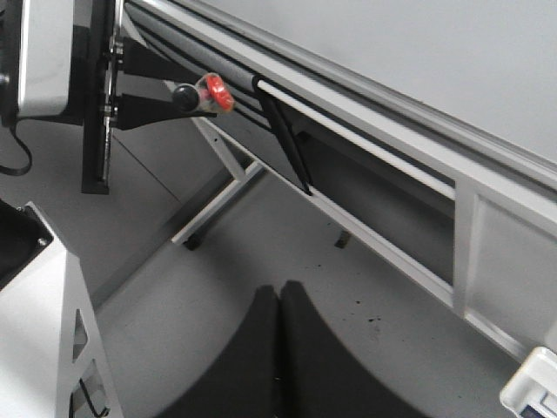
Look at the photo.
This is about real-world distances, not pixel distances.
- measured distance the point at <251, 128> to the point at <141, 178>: 0.540 m
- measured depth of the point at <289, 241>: 1.243 m
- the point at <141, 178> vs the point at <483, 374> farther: the point at <141, 178>
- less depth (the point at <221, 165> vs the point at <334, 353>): the point at <334, 353>
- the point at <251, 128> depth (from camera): 0.723 m
